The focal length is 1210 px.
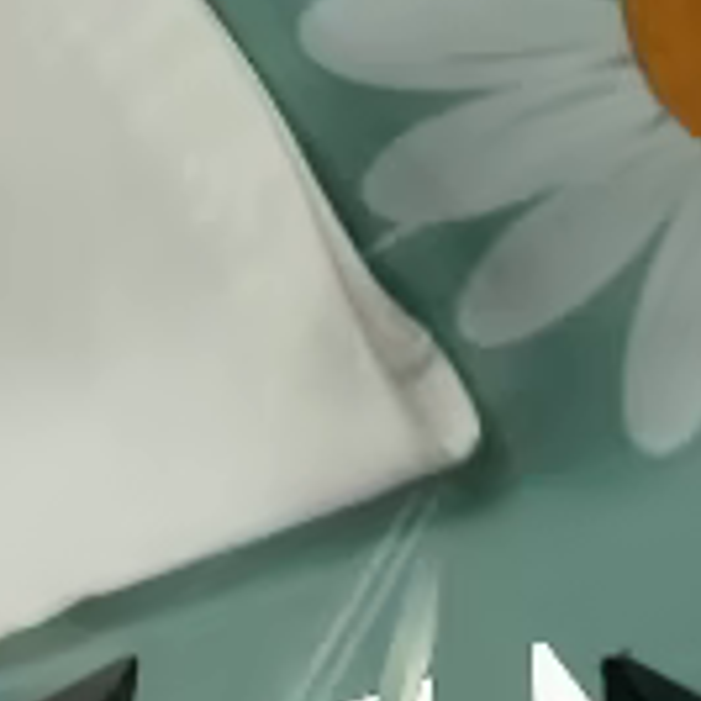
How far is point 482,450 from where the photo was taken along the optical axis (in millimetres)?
179

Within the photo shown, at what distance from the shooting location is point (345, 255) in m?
0.171

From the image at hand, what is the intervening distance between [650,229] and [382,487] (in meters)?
0.057

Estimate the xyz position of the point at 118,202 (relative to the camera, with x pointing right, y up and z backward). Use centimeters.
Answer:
(-3.4, 2.1, -17.9)

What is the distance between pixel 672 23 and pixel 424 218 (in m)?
0.040

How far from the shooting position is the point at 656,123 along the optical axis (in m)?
0.151

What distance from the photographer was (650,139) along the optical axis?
152 mm

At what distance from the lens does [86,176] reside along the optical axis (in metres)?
0.179

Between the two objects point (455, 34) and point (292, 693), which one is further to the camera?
point (292, 693)

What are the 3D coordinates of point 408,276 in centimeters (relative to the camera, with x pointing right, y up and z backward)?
(0.8, 1.0, -17.1)

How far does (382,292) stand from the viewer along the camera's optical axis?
0.172 meters

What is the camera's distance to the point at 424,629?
0.200m

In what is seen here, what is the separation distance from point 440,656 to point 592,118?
95 millimetres

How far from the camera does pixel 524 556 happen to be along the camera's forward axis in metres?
0.186

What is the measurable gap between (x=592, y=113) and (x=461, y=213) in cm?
2.2

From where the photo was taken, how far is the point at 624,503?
0.175 meters

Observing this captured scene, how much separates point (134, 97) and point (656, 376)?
82 mm

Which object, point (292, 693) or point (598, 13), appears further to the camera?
point (292, 693)

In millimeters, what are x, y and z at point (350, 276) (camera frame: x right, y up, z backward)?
(0, 10, -172)

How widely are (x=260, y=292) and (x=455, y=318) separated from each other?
29 mm
